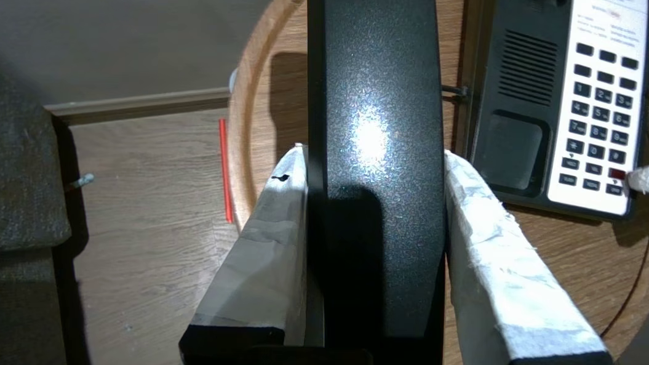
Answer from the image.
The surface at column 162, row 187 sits 82.8 cm from the camera.
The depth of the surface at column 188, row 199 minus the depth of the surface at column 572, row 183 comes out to 54.0 cm.
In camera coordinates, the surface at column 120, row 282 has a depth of 77.9 cm.
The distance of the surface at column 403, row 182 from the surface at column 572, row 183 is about 26.6 cm.
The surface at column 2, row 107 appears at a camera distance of 53.0 cm.
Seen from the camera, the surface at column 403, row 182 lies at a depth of 8.9 cm.
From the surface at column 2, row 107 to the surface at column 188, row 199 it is 36.1 cm.
